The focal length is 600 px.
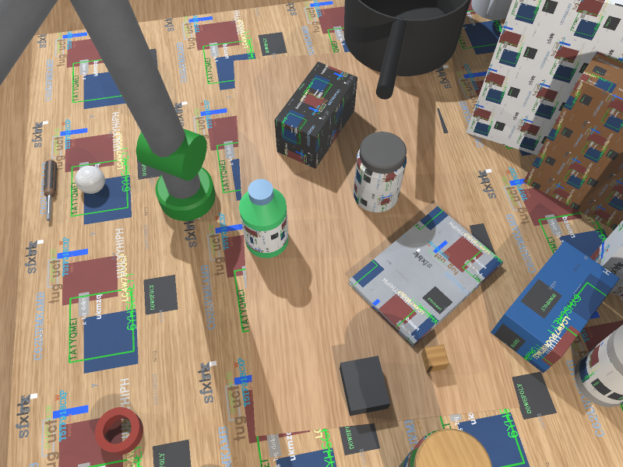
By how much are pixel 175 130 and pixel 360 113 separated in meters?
0.34

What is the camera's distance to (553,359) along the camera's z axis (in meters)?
0.69

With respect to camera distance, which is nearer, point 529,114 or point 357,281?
point 357,281

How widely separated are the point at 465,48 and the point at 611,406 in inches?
23.84

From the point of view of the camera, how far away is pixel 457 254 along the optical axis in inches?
31.38

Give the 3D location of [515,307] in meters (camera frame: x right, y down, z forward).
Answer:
(0.241, 0.088, 0.703)

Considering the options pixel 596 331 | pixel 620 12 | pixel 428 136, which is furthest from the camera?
pixel 428 136

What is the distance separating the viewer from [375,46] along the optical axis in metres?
0.94

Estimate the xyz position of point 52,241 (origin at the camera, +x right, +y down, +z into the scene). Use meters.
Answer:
(-0.356, 0.011, 0.819)

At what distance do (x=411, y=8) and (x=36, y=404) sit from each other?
85.2 cm

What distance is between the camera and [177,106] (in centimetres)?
94.1

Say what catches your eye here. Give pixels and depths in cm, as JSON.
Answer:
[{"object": "book", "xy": [424, 275], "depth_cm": 78.1}, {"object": "screwdriver", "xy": [50, 184], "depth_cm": 84.9}]

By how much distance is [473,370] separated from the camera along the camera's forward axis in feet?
2.39

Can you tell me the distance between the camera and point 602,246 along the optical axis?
0.76 meters

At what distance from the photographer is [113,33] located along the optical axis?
0.54 metres

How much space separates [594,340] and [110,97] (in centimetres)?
78.9

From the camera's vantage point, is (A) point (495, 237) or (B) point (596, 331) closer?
(B) point (596, 331)

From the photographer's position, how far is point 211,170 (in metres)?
0.88
